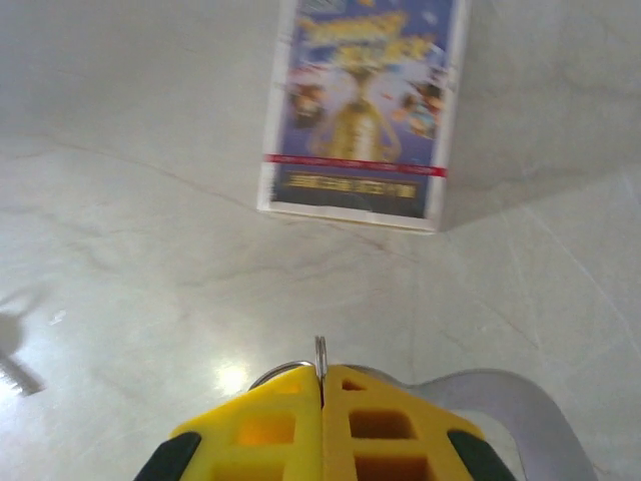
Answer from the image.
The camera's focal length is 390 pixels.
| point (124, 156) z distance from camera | 18 cm. |
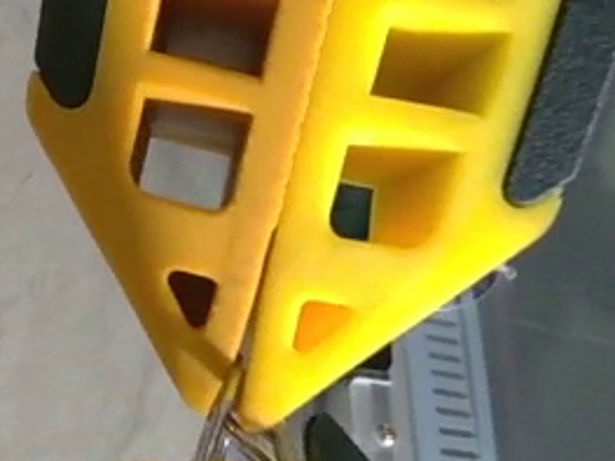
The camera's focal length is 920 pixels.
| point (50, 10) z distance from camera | 8 cm. |
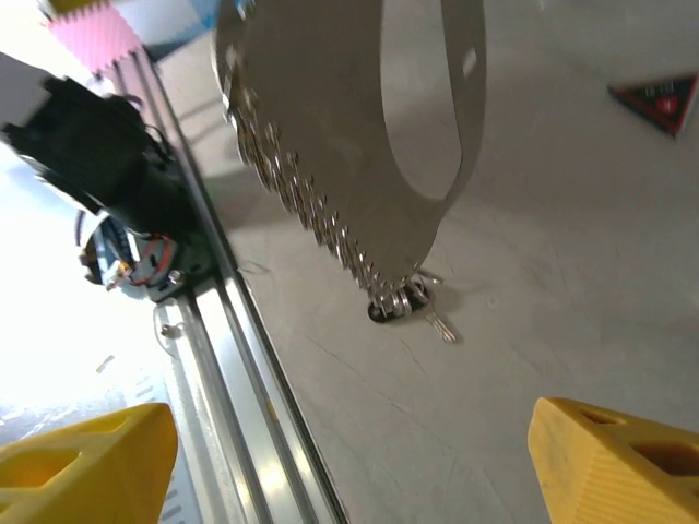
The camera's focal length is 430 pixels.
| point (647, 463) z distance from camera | 6 cm. |
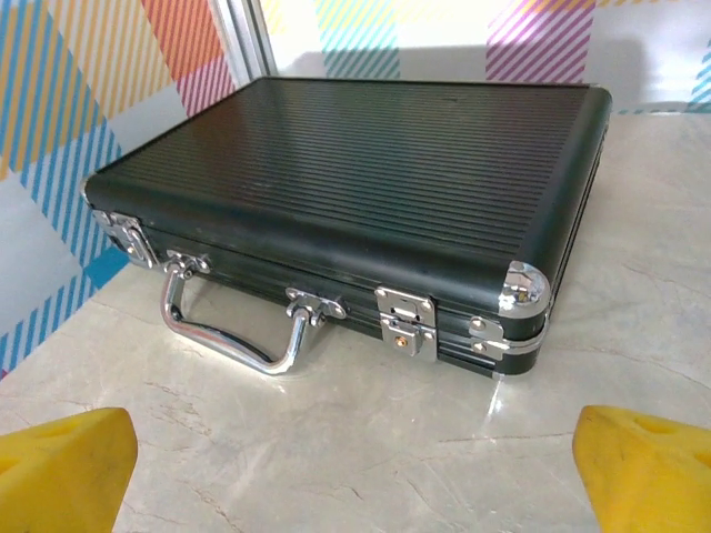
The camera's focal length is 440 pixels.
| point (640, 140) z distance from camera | 34 cm. |
